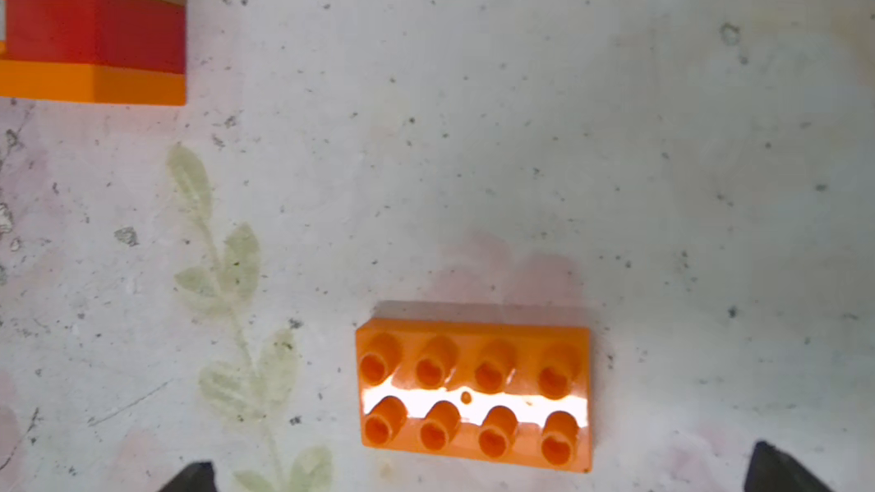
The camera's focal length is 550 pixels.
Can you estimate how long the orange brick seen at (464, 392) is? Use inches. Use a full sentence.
The overall length of the orange brick seen at (464, 392) works out to 2.4in.
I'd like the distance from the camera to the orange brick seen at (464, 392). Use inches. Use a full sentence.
The picture puts the orange brick seen at (464, 392) at a depth of 5.7in.
